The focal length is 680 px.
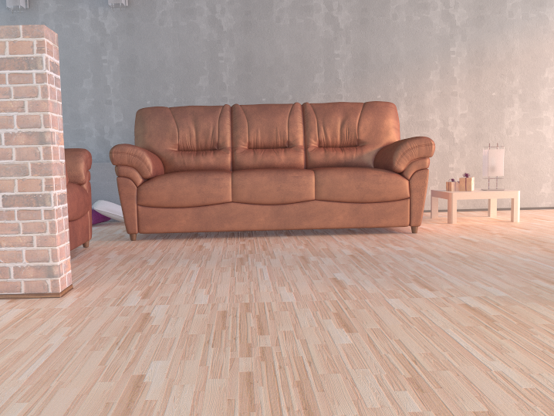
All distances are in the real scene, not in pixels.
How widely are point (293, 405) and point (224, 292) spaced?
1310 mm

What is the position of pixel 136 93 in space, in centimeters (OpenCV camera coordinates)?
(-127, -104, 623)

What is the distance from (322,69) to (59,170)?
13.0 feet

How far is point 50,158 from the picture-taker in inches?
104

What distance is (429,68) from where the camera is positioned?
20.9ft

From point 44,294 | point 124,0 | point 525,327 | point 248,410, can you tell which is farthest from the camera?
point 124,0

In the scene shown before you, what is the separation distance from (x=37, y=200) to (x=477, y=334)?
5.58 feet

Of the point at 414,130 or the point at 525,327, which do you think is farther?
the point at 414,130

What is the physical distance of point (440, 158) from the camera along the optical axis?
6422mm

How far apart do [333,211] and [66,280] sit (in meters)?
2.25

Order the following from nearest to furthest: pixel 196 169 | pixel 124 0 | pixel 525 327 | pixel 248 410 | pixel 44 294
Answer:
pixel 248 410 → pixel 525 327 → pixel 44 294 → pixel 196 169 → pixel 124 0

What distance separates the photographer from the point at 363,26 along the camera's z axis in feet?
20.7

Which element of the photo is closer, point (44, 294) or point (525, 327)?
point (525, 327)

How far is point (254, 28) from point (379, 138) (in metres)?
1.74

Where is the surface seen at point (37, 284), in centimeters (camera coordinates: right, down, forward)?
(-95, 30, 267)

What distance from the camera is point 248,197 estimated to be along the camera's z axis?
15.1ft

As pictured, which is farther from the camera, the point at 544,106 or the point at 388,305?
the point at 544,106

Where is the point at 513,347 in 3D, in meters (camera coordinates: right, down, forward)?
(0.64, 0.38, 1.88)

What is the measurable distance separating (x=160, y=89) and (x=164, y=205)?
2.00m

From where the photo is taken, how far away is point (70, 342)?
200cm

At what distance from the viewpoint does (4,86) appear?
8.58 feet

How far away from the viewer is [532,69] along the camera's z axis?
21.0 ft

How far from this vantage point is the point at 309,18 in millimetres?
6268
